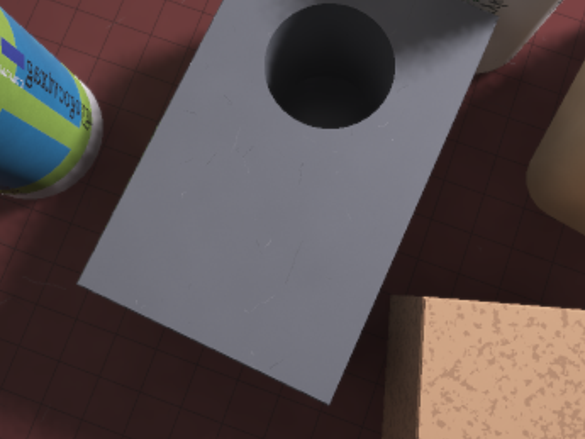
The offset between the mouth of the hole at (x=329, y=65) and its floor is 8 cm.
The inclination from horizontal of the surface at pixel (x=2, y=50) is 90°.
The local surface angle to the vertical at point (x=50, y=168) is 0°.
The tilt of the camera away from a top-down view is 6°.
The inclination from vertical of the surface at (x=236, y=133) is 90°.
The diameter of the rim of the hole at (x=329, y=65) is 4 cm.
